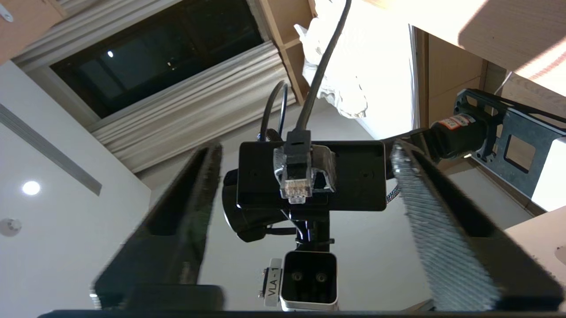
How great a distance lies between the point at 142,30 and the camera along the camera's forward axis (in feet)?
7.557

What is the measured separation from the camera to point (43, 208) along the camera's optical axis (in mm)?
1738

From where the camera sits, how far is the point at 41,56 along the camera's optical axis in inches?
86.00

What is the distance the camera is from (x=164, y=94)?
2.449 meters

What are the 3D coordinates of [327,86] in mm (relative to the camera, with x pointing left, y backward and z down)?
(-345, -2286, -585)

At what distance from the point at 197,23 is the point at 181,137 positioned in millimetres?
997

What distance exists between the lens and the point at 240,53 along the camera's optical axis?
257.0cm

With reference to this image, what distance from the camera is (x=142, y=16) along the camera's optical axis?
2.196 m

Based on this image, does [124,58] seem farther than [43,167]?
Yes

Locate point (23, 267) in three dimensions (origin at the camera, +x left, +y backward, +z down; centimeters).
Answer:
(137.6, -150.7, 56.8)

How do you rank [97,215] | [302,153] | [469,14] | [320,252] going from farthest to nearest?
[97,215] > [469,14] > [320,252] > [302,153]

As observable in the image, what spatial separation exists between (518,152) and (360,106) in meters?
1.696

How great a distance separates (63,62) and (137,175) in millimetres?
1122

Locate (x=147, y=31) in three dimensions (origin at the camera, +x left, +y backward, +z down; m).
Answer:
(1.110, -2.315, -1.049)

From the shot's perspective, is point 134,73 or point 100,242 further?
point 134,73

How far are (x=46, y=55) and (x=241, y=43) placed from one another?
150.4 cm

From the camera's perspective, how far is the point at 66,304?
5.392 ft

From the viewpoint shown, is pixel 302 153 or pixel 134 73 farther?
pixel 134 73

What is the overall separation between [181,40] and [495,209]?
260.6 centimetres

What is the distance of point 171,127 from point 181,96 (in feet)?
1.076

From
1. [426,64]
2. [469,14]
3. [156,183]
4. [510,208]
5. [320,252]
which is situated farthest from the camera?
[156,183]

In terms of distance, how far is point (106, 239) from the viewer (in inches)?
81.99

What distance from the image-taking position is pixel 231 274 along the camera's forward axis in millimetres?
2026
